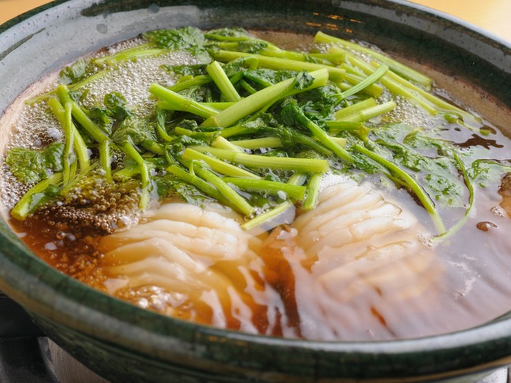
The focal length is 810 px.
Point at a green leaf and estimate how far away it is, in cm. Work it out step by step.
Location: (176, 38)
Edges: (143, 36), (204, 38)
Apparent size = √((204 - 143)² + (38 - 36)²) = 61 px
Actual size ≈ 3.0 cm
Depth = focal length · actual size / apparent size = 810 · 3.0 / 61 = 39.8 cm
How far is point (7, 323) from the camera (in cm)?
30.5
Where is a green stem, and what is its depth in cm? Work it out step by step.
Location: (268, 160)
Edges: (185, 150), (329, 168)
Apparent size = √((329 - 185)² + (168 - 150)²) = 145 px
Actual size ≈ 6.0 cm
Depth = focal length · actual size / apparent size = 810 · 6.0 / 145 = 33.5 cm
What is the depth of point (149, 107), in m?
0.363
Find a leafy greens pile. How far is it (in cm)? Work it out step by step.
Location: (248, 127)
Edges: (10, 151), (479, 127)
Apparent size = √((479 - 10)² + (151 - 127)²) = 470 px
Actual size ≈ 20.4 cm
Depth = focal length · actual size / apparent size = 810 · 20.4 / 470 = 35.2 cm
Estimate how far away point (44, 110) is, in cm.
35.1
